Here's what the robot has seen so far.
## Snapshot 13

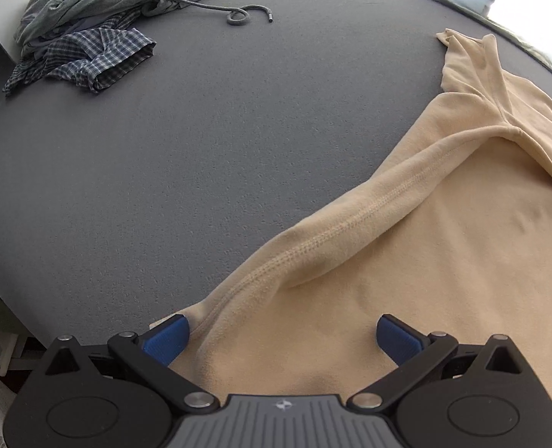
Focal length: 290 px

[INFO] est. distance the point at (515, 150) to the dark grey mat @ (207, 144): 270 mm.
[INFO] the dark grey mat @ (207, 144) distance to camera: 209 mm.
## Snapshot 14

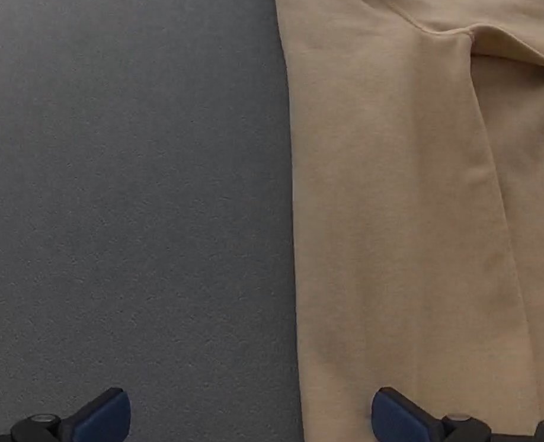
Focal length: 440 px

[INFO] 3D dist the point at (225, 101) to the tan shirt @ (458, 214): 138 mm.
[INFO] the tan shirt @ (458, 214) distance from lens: 186 mm.
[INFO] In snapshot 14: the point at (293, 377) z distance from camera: 177 mm.
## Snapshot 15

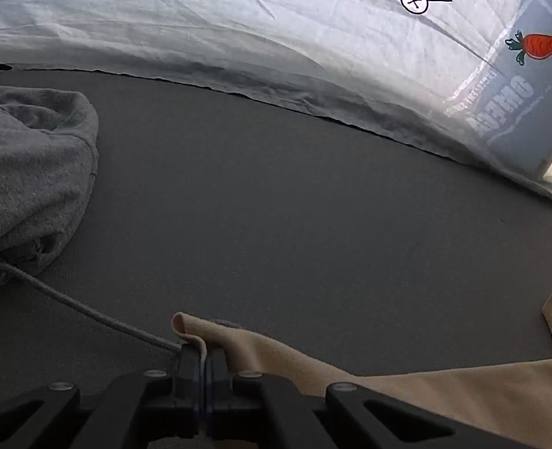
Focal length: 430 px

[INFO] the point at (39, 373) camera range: 201 mm.
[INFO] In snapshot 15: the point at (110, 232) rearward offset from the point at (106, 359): 66 mm.
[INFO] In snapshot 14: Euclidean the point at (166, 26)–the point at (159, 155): 112 mm.
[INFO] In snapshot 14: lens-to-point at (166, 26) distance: 278 mm.
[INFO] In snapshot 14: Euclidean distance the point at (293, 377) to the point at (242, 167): 106 mm.
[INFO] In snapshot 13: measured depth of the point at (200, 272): 169 mm.
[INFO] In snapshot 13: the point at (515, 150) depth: 184 mm.
